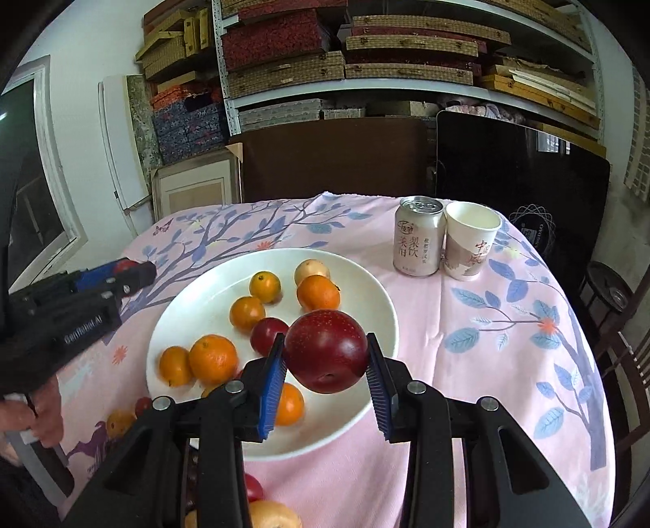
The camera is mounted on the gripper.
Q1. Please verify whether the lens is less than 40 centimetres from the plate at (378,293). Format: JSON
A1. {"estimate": true}

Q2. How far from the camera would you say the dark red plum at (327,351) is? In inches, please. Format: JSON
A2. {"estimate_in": 3.8}

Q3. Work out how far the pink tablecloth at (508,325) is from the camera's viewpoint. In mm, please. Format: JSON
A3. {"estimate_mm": 216}

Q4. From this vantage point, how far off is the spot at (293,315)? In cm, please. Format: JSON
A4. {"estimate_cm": 27.2}

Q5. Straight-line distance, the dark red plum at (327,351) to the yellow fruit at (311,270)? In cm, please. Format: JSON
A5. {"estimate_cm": 18.4}

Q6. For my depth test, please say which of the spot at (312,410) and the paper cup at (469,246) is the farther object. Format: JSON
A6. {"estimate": "paper cup at (469,246)"}

